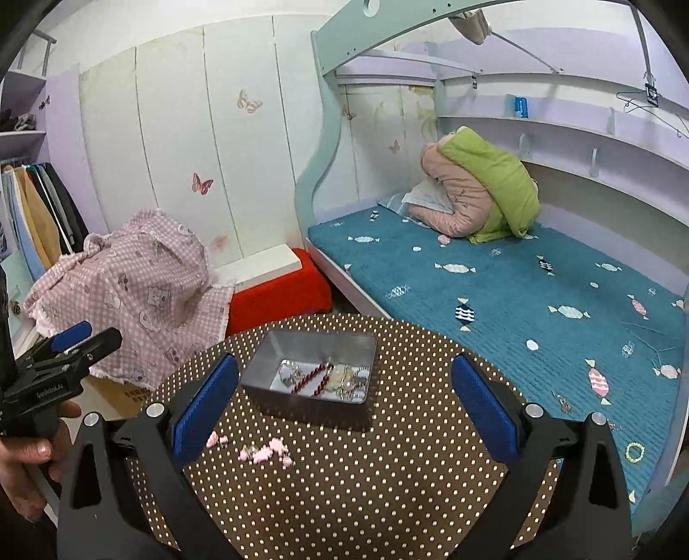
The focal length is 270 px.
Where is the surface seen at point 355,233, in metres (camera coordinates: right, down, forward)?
(0.063, -0.253, 1.416)

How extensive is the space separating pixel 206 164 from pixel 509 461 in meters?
1.529

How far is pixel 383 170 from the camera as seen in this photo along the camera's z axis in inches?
64.61

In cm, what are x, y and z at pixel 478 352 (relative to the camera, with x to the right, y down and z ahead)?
(37.3, 19.8, 65.3)

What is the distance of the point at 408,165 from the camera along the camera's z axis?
1.697m

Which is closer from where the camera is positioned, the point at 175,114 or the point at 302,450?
the point at 302,450

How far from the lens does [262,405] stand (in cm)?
27.9

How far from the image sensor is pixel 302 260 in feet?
4.776

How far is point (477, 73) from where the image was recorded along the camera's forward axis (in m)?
1.126

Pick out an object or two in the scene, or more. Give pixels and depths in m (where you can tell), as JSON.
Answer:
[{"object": "red box", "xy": [276, 297], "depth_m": 1.313}, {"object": "pink checked cloth", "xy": [128, 284], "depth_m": 0.647}, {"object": "round brown polka-dot table", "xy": [387, 495], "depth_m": 0.194}, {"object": "grey metal tin", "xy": [276, 399], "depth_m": 0.260}, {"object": "dark red bead bracelet", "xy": [310, 378]}, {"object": "teal mattress", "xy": [516, 293], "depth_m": 0.822}]

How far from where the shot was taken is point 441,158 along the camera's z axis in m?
1.189

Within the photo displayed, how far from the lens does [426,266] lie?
3.498ft

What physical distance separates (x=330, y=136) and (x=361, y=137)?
0.683ft

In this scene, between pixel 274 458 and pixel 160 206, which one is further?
pixel 160 206

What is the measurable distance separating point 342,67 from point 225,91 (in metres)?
0.673

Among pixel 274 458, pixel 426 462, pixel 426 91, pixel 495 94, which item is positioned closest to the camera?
pixel 426 462

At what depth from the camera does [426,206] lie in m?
1.352

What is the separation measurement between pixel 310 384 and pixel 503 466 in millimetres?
258
